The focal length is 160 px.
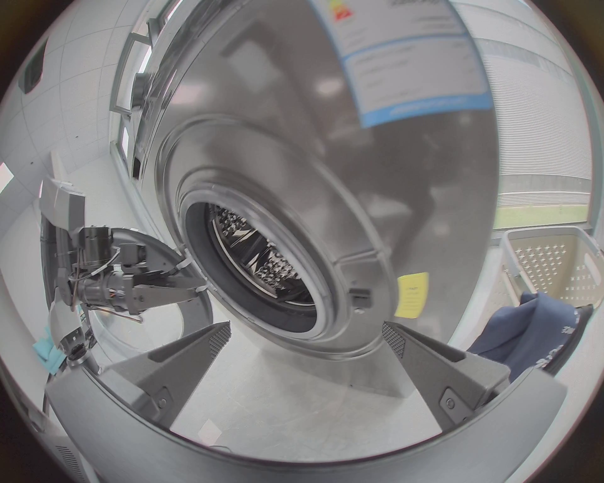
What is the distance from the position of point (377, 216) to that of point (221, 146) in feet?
0.44

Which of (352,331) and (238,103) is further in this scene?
(352,331)

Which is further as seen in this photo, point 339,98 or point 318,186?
point 318,186

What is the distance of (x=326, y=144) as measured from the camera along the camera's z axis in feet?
0.27

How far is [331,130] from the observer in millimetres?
75

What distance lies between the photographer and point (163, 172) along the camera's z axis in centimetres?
19.4

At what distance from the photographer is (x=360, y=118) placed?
2.57 inches

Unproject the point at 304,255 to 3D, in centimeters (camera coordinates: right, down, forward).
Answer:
(0.1, 1.3, 14.9)

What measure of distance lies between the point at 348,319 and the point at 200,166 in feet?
0.79

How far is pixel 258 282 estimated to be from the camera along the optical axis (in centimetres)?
42.9

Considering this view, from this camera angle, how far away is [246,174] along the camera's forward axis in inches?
5.08

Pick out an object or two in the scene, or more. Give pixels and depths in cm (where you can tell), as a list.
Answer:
- yellow sticker [412, 295]: 10.7 cm
- blue garment [534, 331]
- beige laundry basket [554, 257]

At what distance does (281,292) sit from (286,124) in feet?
1.31

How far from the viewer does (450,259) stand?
8.0 centimetres

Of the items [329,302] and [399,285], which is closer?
[399,285]

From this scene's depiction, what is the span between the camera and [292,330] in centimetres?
30.1

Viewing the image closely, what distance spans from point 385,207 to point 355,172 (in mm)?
26

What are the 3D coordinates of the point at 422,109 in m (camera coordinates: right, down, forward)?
(0.053, -0.058, 0.049)
